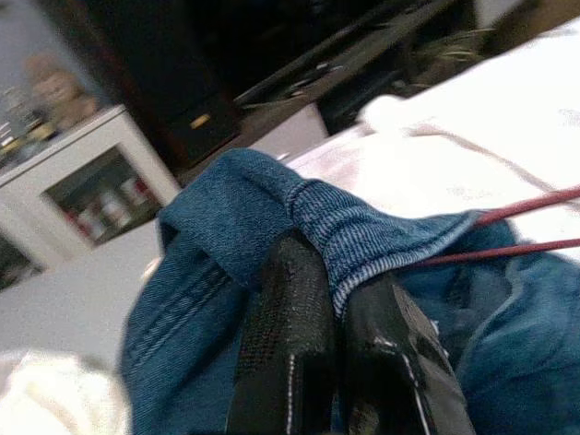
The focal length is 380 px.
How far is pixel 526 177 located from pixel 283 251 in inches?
14.64

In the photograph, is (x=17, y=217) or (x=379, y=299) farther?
(x=17, y=217)

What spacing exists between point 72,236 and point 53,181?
177 mm

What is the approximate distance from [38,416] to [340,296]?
0.47 metres

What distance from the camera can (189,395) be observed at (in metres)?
0.11

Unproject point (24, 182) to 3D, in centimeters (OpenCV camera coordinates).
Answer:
(-73.3, -9.5, 103.4)

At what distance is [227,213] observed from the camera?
4.42 inches

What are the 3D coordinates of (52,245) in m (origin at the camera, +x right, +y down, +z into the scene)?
(-0.712, 0.084, 1.120)

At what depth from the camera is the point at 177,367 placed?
0.362ft

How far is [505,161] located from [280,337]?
406mm

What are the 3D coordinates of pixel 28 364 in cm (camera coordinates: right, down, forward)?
(-32.3, 18.1, 46.2)

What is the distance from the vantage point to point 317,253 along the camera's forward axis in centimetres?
7.8

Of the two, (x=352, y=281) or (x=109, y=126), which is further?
(x=109, y=126)

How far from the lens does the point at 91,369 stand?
0.49m

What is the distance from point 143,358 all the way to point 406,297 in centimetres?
8.4

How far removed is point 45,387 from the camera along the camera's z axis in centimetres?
43.3

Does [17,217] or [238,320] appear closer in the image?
[238,320]

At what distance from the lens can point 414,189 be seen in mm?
430

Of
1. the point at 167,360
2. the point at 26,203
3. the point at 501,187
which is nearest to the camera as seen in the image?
the point at 167,360

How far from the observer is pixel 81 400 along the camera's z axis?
412 mm

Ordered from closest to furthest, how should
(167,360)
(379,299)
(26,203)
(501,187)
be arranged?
(379,299) < (167,360) < (501,187) < (26,203)

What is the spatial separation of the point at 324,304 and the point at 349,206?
2.3 cm

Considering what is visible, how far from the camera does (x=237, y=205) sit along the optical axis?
111mm
